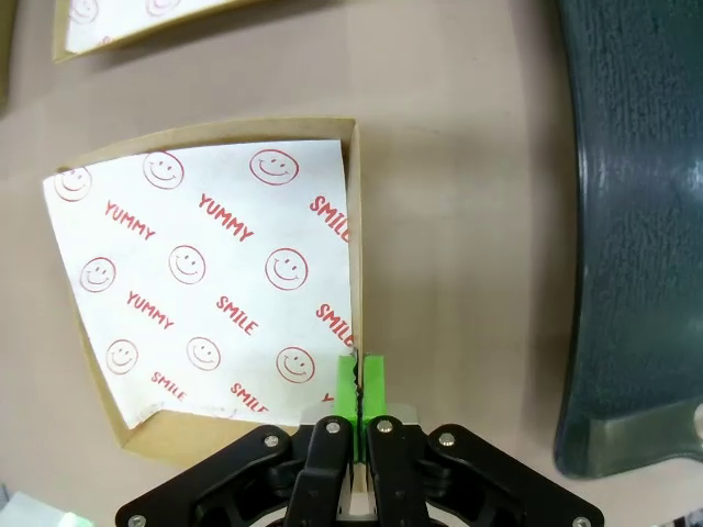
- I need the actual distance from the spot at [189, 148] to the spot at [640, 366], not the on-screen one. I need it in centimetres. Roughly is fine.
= 22
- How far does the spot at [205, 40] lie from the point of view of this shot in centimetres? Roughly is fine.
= 14
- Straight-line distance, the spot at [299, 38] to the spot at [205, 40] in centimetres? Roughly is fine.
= 4
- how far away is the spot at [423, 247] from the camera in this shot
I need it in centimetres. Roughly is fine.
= 16
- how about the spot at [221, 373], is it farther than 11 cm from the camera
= Yes.
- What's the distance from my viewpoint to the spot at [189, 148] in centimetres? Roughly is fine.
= 13
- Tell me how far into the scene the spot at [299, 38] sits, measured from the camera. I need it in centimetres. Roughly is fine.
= 14
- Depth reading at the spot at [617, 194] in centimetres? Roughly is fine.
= 13
